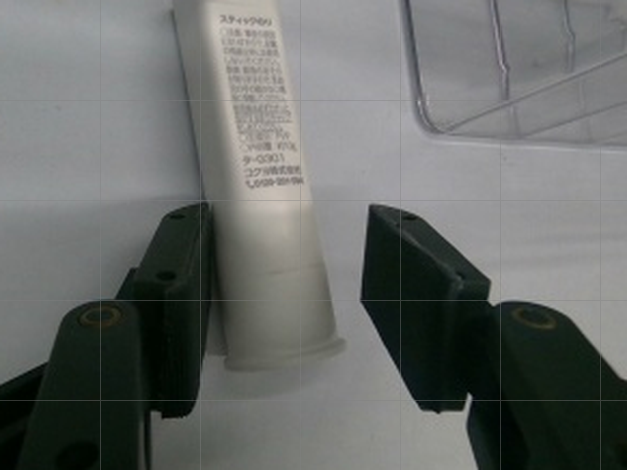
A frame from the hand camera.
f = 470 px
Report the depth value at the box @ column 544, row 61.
about 19.0 centimeters
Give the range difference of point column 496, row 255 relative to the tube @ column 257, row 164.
about 6.3 centimeters
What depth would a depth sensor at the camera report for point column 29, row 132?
about 9.5 centimeters
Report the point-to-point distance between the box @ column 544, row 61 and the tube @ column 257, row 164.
about 14.3 centimeters
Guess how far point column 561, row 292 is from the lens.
about 18.0 centimeters
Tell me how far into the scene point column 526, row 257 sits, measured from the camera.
about 17.2 centimeters
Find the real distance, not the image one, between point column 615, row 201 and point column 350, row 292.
about 13.6 centimeters
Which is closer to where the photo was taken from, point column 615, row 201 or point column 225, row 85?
point column 225, row 85
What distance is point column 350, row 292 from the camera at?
about 13.2 centimeters
